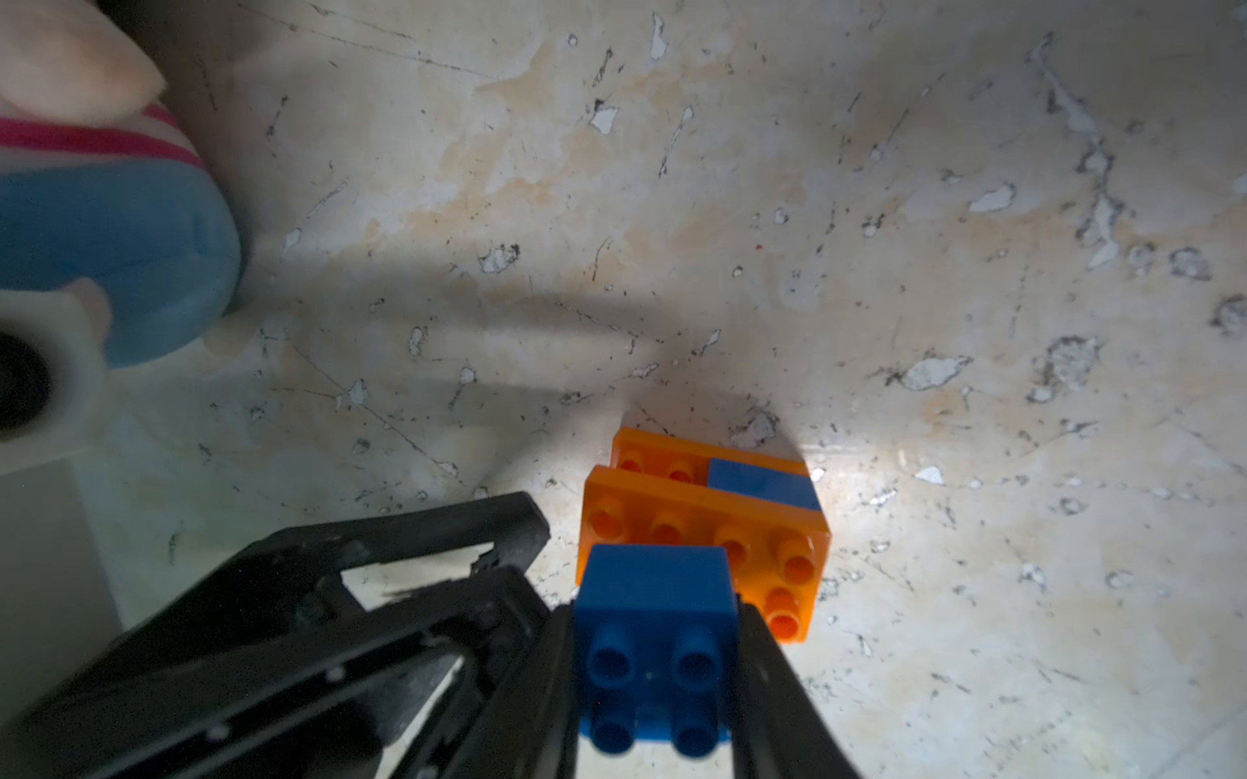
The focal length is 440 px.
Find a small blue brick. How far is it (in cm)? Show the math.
Position in the image: (655, 602)
Endpoints: (577, 648), (735, 653)
Span in pixels = sqrt((735 - 577)^2 + (653 - 648)^2) = 158 px
Real span ≈ 2.9 cm
Distance from the camera = focal length * real span / span in pixels = 440 * 2.9 / 158 = 8.1 cm
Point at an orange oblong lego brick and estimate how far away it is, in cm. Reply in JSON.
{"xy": [638, 509], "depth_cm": 11.1}
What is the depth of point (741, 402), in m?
0.141
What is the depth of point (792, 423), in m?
0.140
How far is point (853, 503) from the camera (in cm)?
14.2
